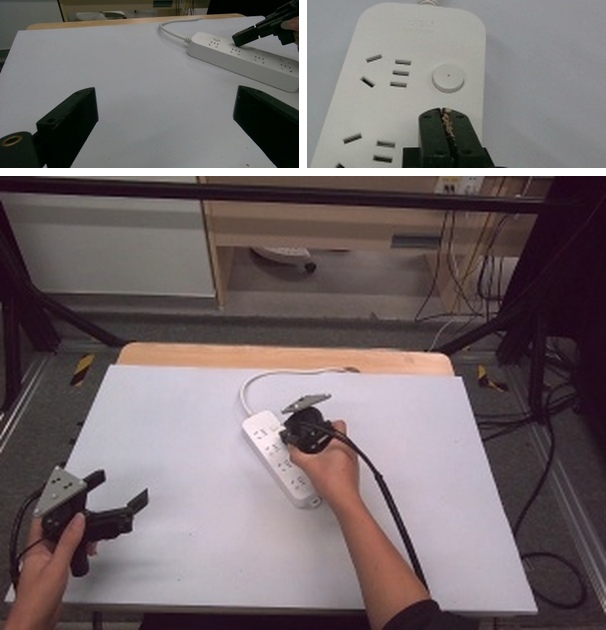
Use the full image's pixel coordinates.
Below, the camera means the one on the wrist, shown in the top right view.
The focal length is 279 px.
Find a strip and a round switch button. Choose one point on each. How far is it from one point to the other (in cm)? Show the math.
Strip: at (406, 97), depth ≈ 12.3 cm
Round switch button: at (448, 78), depth ≈ 12.5 cm
Gap across the image ≈ 2.1 cm
Depth gap = 12.5 - 12.3 = 0.2 cm
Distance = √(gap across the image² + depth gap²) = √(2.1² + 0.2²) = 2.1 cm
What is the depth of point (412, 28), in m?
0.142
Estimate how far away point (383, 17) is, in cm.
14.6
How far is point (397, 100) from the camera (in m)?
0.122
